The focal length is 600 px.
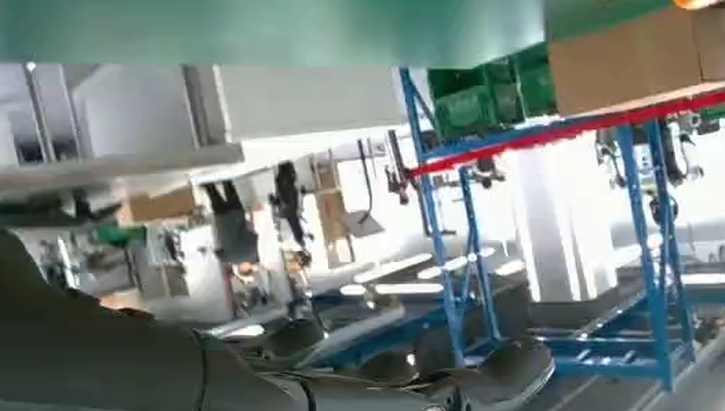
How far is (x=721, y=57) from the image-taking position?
0.76 meters

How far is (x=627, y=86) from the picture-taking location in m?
0.80

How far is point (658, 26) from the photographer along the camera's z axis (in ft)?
2.50

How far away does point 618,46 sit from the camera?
2.631 ft

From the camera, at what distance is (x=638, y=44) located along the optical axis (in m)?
0.78
